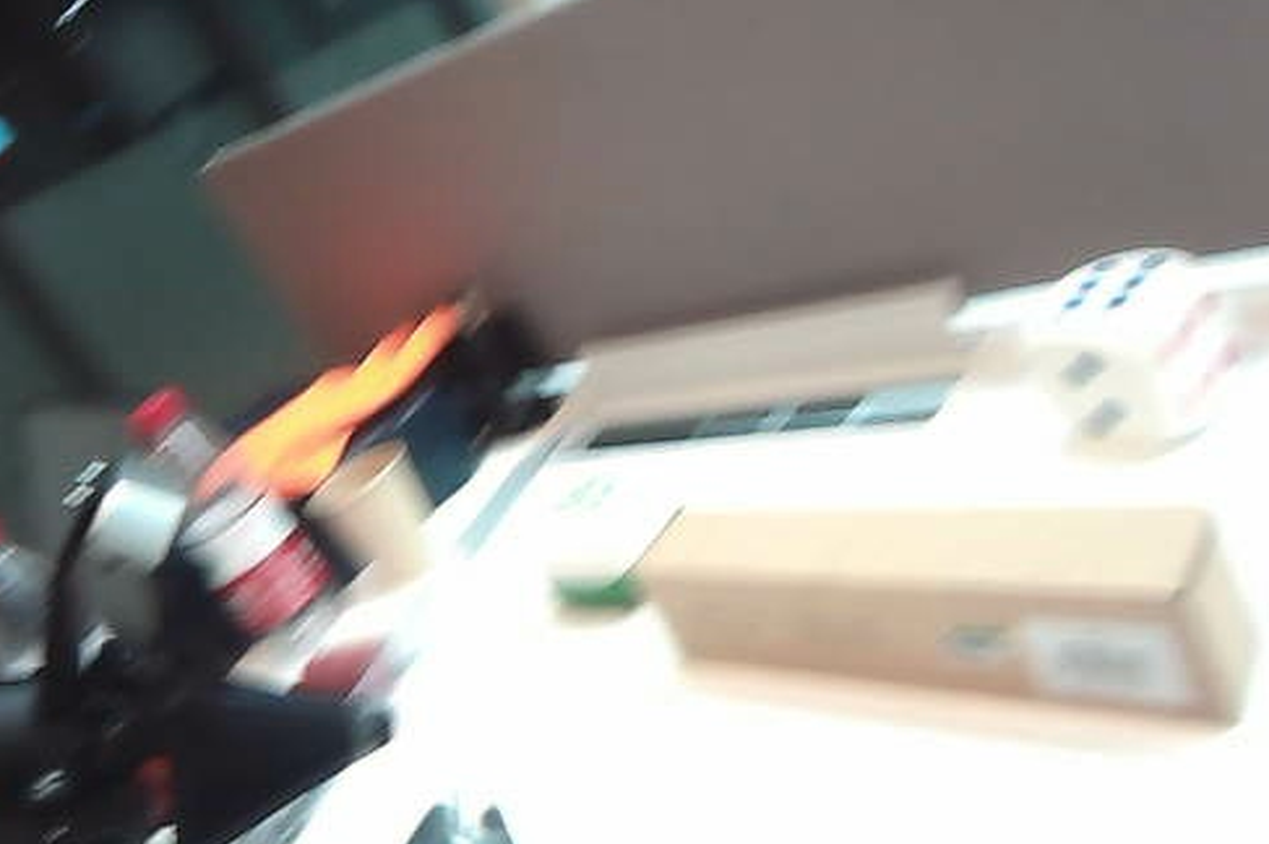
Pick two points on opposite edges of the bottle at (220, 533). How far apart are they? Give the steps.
Real span ~ 7.2 cm
Opposite edges: (190, 557), (271, 496)
Apparent span = sqrt((271 - 190)**2 + (557 - 496)**2) = 101 px
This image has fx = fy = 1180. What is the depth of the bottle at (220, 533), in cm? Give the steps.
Distance = focal length * real span / apparent span = 1180 * 7.2 / 101 = 84.1 cm
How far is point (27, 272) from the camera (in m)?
3.797
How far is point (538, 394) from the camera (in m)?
1.124
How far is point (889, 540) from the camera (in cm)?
56.7
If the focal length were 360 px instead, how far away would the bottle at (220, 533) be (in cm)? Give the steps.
Distance = focal length * real span / apparent span = 360 * 7.2 / 101 = 25.7 cm
